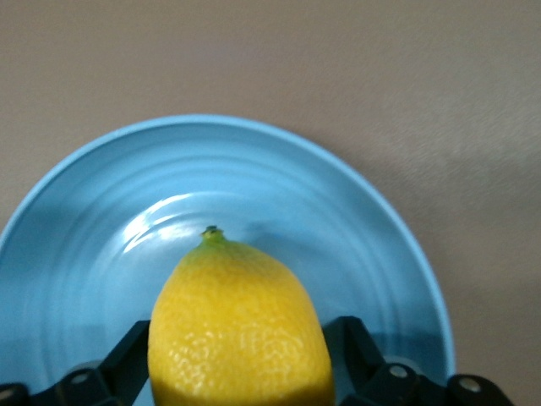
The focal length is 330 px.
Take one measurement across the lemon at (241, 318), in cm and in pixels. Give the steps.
Real size ~ 5.9 cm
Edges: (151, 318), (317, 318)
Size in pixels = 317 - 151 = 166 px
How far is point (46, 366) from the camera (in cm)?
15.6
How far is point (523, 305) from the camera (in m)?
0.137
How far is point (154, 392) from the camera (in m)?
0.105
